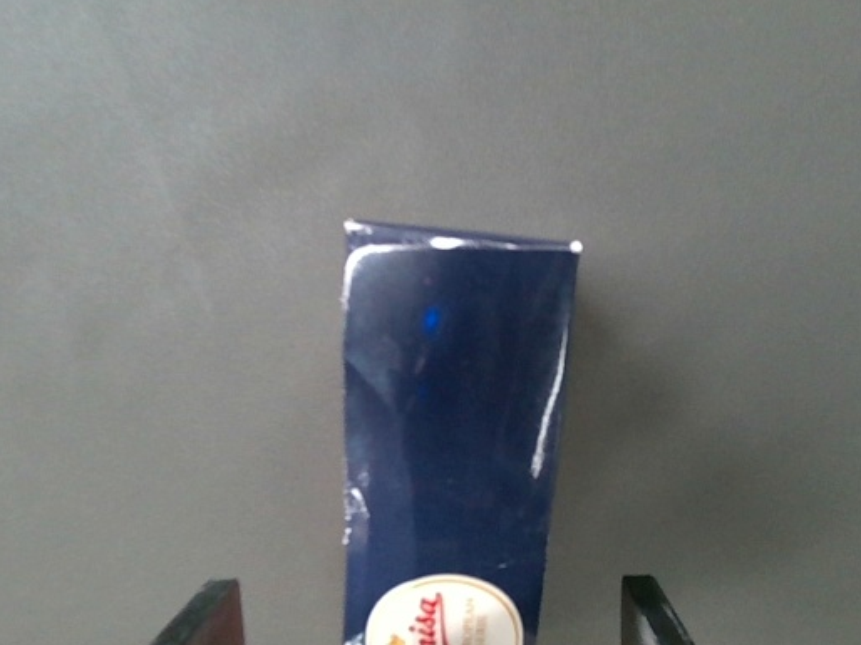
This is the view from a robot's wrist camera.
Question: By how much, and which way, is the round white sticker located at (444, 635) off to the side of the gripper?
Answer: right 0.007 metres

